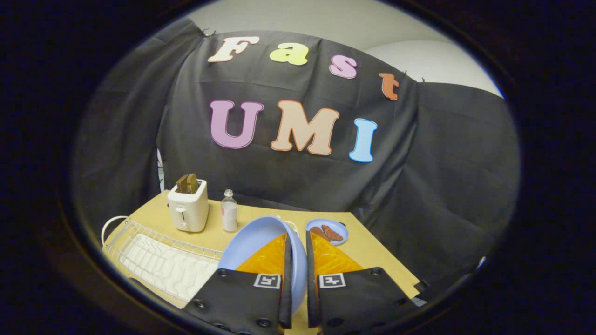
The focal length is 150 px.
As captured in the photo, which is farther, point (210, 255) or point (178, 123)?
point (178, 123)

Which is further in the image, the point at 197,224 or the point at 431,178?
the point at 431,178

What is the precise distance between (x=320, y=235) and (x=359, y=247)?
0.613 ft

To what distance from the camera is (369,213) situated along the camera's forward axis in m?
0.969

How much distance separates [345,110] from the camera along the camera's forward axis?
0.815m

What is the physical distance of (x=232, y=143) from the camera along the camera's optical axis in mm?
762

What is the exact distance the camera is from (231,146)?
2.516 feet

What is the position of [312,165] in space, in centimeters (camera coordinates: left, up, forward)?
(-6.6, 5.1, 86.6)

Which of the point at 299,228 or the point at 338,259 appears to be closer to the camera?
the point at 338,259

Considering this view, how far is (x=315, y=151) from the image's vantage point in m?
0.843

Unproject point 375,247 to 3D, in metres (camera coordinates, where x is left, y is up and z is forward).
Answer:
(-0.331, -0.378, 0.548)

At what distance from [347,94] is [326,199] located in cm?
76.3

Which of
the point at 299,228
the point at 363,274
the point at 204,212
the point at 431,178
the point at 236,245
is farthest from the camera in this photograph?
the point at 431,178

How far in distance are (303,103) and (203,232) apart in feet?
2.864

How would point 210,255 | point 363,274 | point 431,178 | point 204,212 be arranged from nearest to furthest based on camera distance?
point 363,274 < point 210,255 < point 204,212 < point 431,178

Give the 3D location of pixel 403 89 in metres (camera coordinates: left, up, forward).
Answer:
(-0.812, 0.766, 0.807)

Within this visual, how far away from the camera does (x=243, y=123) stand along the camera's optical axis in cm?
74.5

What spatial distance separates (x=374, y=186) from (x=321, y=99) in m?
0.723

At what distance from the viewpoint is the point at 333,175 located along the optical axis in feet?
2.934

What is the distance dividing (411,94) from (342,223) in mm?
1235

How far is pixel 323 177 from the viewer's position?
0.891 m

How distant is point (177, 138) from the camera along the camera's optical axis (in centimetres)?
67.5

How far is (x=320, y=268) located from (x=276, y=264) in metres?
0.029
